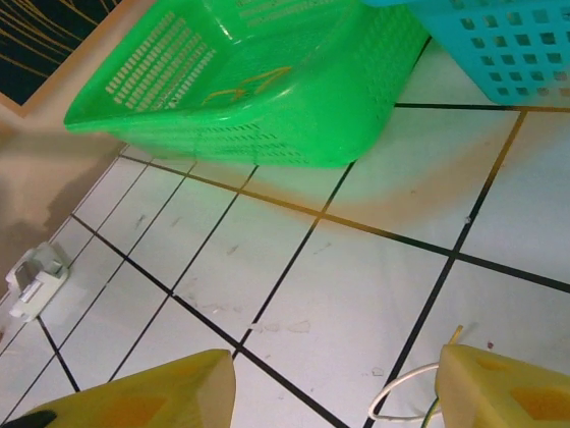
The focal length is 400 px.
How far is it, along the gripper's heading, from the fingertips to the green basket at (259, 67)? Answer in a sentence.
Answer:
In the pointing direction, the distance still to close between the jaws and the green basket at (259, 67) is 16.1 in.
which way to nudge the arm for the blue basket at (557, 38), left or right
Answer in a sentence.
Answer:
Relative to the gripper, the blue basket at (557, 38) is on the right.
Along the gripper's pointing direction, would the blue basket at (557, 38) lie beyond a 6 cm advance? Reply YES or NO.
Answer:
YES
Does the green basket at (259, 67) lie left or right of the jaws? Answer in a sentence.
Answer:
Relative to the end effector, the green basket at (259, 67) falls on the left.
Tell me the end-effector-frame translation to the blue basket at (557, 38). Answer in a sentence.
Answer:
Go 3.7 in to the right, 2.6 in up and 4.6 in forward.
